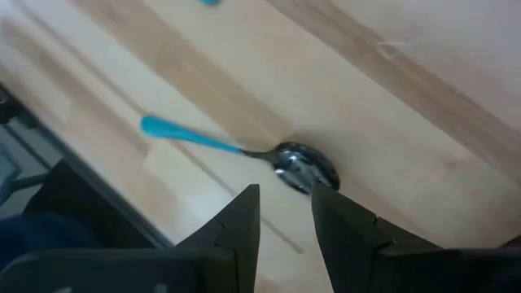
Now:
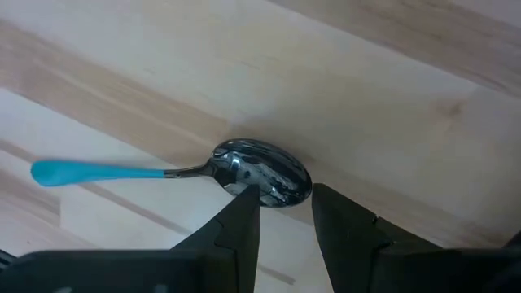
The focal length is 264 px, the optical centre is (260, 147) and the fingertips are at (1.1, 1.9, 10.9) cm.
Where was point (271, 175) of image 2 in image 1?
[317, 175]
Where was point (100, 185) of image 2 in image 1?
[183, 145]
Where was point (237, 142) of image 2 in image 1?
[299, 146]
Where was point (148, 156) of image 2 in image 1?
[226, 134]
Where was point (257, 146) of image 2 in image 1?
[312, 153]
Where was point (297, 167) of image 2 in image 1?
[333, 171]
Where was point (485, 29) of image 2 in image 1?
[482, 117]
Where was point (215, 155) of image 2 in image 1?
[280, 150]
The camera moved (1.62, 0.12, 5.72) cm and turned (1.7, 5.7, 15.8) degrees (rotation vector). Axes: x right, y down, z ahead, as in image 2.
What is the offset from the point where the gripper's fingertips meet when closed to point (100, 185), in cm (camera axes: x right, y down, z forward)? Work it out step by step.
Same point in image 1: (183, 145)
Lens distortion: small
Without the rotation = (183, 145) rotated by (-1.7, -5.7, -15.8) degrees = (157, 178)
Parallax in x = 157 − 100 = 57 px
Pixels from centre = 157 − 260 = -103 px
Depth = (focal length × move right − pixels from centre × move ahead) / parallax = (264 × 1.62 − (-103) × 5.72) / 57 = (427.68 − (-589.16)) / 57 = 1016.84 / 57 = 17.8 cm
Right of the camera = (x − centre x) × depth / focal length = (100 − 260) × 17.8 / 264 = -10.8 cm
Down from the camera = (y − centre y) × depth / focal length = (185 − 147) × 17.8 / 264 = 2.6 cm
Offset = (right, down, depth) − fingertips = (-10.8, 2.6, 17.8) − (1.1, 1.9, 10.9) = (-11.9, 0.7, 6.9) cm
Would closing now pinch that exact spot? no
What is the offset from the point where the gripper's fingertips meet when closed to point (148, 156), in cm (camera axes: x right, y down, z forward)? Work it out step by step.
Same point in image 1: (226, 134)
Lens distortion: small
Without the rotation = (226, 134) rotated by (-1.7, -5.7, -15.8) degrees = (198, 155)
Parallax in x = 198 − 148 = 50 px
Pixels from centre = 198 − 260 = -62 px
Depth = (focal length × move right − pixels from centre × move ahead) / parallax = (264 × 1.62 − (-62) × 5.72) / 50 = (427.68 − (-354.64)) / 50 = 782.32 / 50 = 15.6 cm
Right of the camera = (x − centre x) × depth / focal length = (148 − 260) × 15.6 / 264 = -6.6 cm
Down from the camera = (y − centre y) × depth / focal length = (156 − 147) × 15.6 / 264 = 0.5 cm
Offset = (right, down, depth) − fingertips = (-6.6, 0.5, 15.6) − (1.1, 1.9, 10.9) = (-7.7, -1.4, 4.7) cm
Would closing now pinch that exact spot? no
